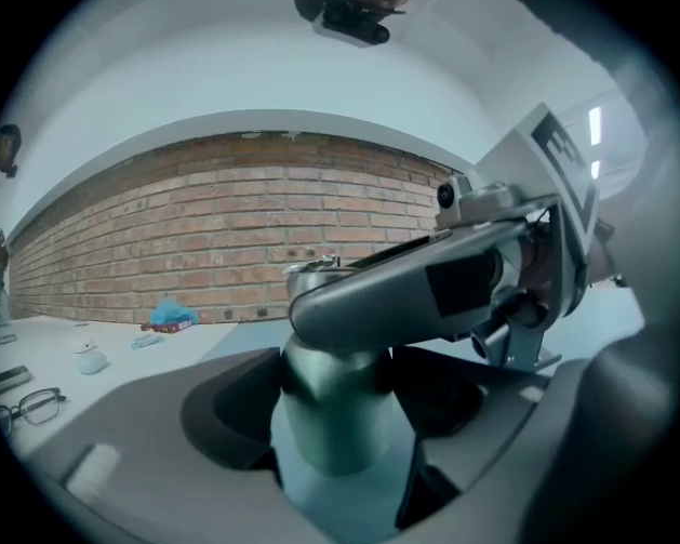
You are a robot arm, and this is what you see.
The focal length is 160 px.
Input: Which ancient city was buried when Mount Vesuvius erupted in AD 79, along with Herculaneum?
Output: Pompeii was buried along with Herculaneum.
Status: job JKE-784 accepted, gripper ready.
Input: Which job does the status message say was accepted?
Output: The status message says job JKE-784 was accepted.
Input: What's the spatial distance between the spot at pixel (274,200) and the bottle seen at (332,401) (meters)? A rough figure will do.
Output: Approximately 0.55 meters.
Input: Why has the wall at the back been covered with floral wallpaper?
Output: The wall at the back isn't covered with floral wallpaper; it's bare brick.
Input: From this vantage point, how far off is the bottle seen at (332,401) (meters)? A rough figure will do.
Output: Approximately 0.06 meters.
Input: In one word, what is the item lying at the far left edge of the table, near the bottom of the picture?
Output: Glasses
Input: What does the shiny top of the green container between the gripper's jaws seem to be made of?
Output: Shiny metal, probably steel
